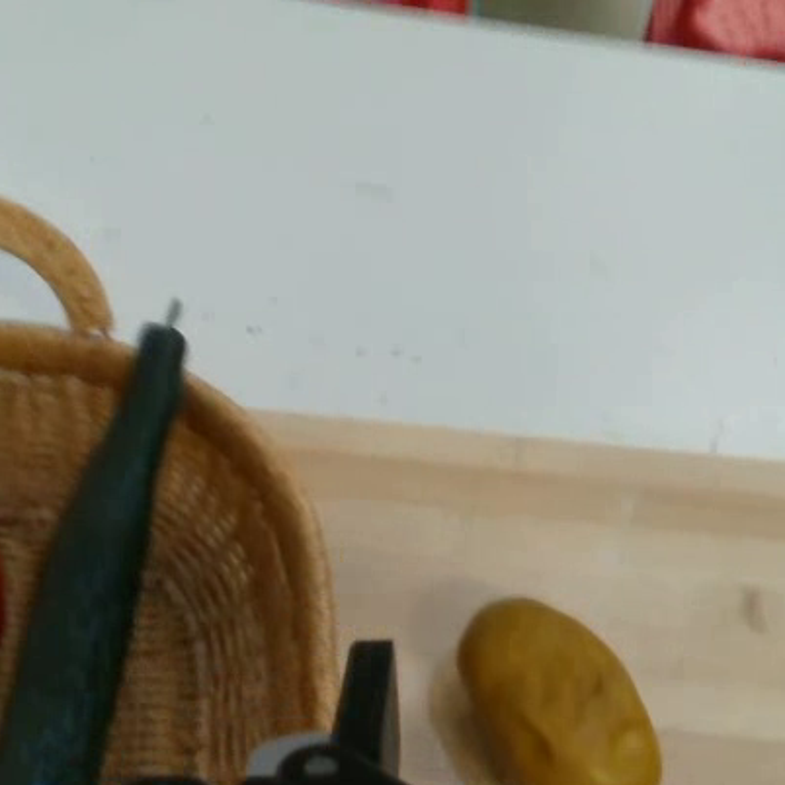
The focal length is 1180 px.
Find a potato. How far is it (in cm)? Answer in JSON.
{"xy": [557, 709], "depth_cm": 40.6}
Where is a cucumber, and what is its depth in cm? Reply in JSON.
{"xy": [71, 647], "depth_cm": 39.1}
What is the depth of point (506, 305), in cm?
61.9
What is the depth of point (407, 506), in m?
0.522
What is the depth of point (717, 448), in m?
0.571
